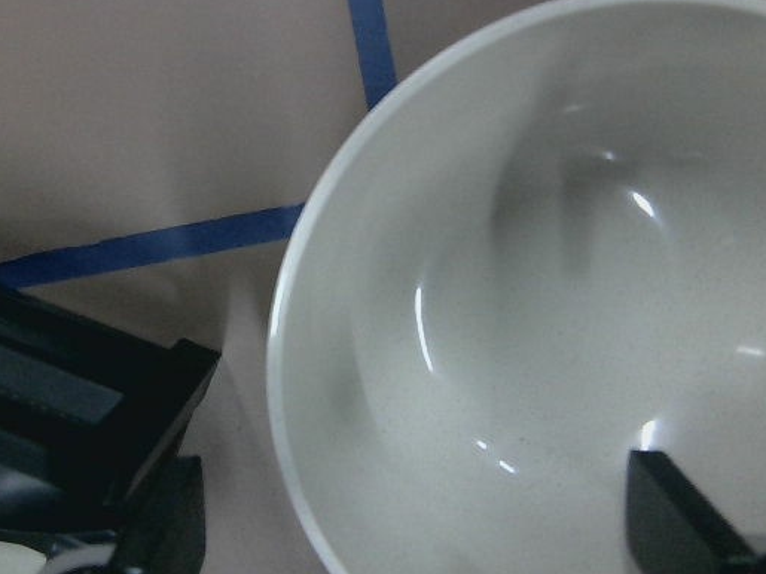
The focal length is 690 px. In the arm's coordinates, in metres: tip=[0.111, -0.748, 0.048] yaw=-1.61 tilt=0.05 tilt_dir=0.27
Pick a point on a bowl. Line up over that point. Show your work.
Bowl: pixel (555, 263)
Spot straight below the gripper: (403, 416)
Error right in the picture: about 0.046 m
Error up in the picture: about 0.041 m
Picture right, in the arm's axes = (cos(yaw), sin(yaw)) = (cos(-1.61), sin(-1.61)) = (-0.039, -0.999)
Picture up, in the arm's axes = (-sin(yaw), cos(yaw)) = (0.999, -0.039)
Move = error right * picture right + error up * picture up = 0.046 * (-0.039, -0.999) + 0.041 * (0.999, -0.039) = (0.039, -0.048) m
New position = tip + move = (0.111, -0.748) + (0.039, -0.048) = (0.150, -0.796) m
Distance to move = sqrt(0.039^2 + (-0.048)^2) = 0.062 m
Lined up already (within 0.02 m)? 0.062 >= 0.02, so no
